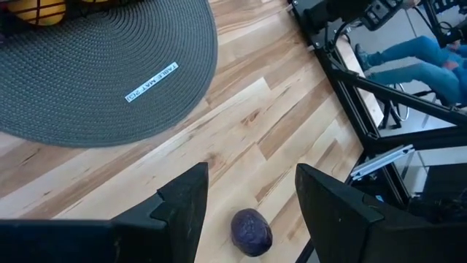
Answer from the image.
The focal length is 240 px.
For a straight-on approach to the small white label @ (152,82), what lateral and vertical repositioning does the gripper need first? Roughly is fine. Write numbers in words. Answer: Left: one hundred twenty-nine millimetres / up: nine millimetres.
